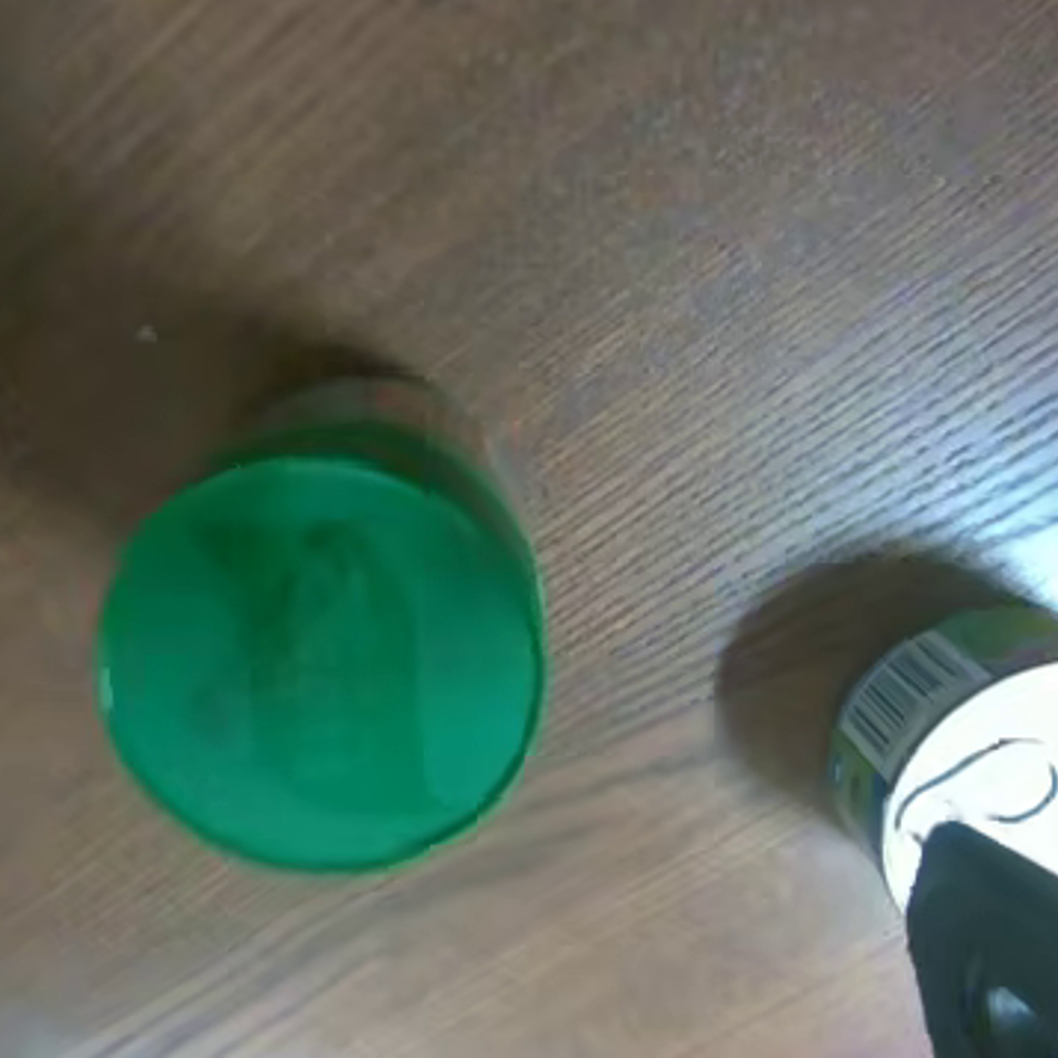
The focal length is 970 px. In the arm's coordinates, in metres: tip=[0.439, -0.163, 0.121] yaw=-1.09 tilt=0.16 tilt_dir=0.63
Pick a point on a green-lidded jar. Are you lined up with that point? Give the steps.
Green-lidded jar: at (321, 617)
Where the gripper would land: (429, 684)
Offset right in the image ≈ -0.015 m
Offset up in the image ≈ 0.010 m
Image right, in the arm's axes = (cos(yaw), sin(yaw)) = (cos(-1.09), sin(-1.09)) = (0.462, -0.887)
Image up, in the arm's axes = (-sin(yaw), cos(yaw)) = (0.887, 0.462)
Move = offset right · image right + offset up · image up = -0.015 · (0.462, -0.887) + 0.010 · (0.887, 0.462) = (0.002, 0.018) m
Goal = tip + move = (0.439, -0.163) + (0.002, 0.018) = (0.441, -0.145) m
Distance to move = √(0.002² + 0.018²) = 0.018 m
Lined up (within 0.02 m)? 0.018 < 0.02, so yes
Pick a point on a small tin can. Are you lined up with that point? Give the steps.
Small tin can: at (1017, 733)
Where the gripper would land: (429, 684)
Offset right in the image ≈ 0.120 m
Offset up in the image ≈ -0.034 m
Image right, in the arm's axes = (cos(yaw), sin(yaw)) = (cos(-1.09), sin(-1.09)) = (0.462, -0.887)
Image up, in the arm's axes = (-sin(yaw), cos(yaw)) = (0.887, 0.462)
Move = offset right · image right + offset up · image up = 0.120 · (0.462, -0.887) + (-0.034) · (0.887, 0.462) = (0.025, -0.122) m
Goal = tip + move = (0.439, -0.163) + (0.025, -0.122) = (0.464, -0.285) m
Distance to move = √(0.025² + (-0.122)²) = 0.125 m
Lined up (within 0.02 m)? 0.125 ≥ 0.02, so no
